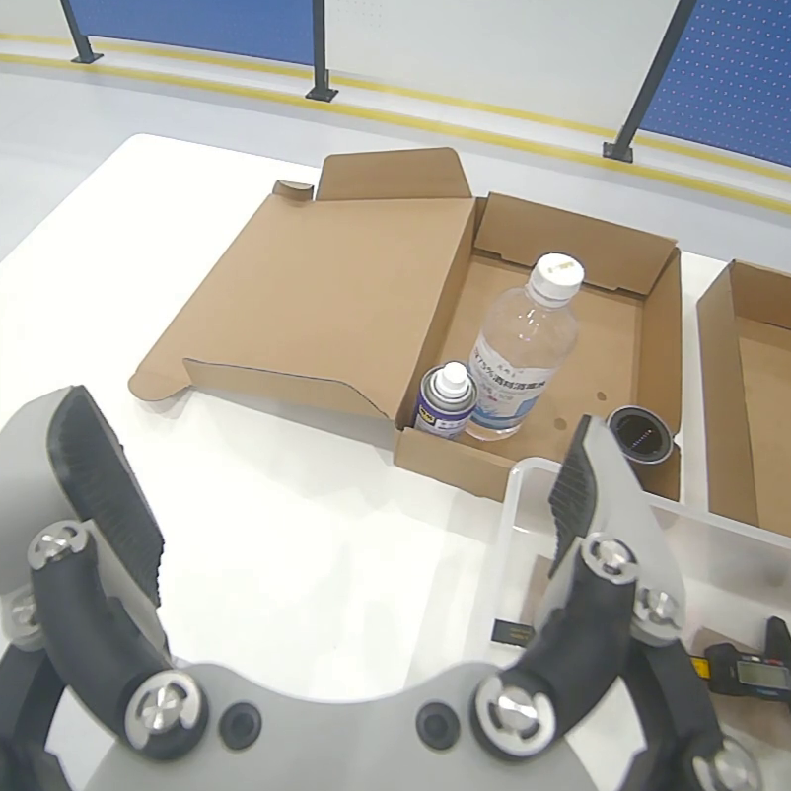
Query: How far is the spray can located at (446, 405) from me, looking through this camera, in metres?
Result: Approximately 0.343 metres.
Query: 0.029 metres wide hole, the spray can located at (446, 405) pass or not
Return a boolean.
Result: false
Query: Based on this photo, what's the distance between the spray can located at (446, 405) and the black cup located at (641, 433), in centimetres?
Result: It comes to 16.3 centimetres.
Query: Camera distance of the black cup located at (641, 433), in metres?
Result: Depth: 0.365 metres.
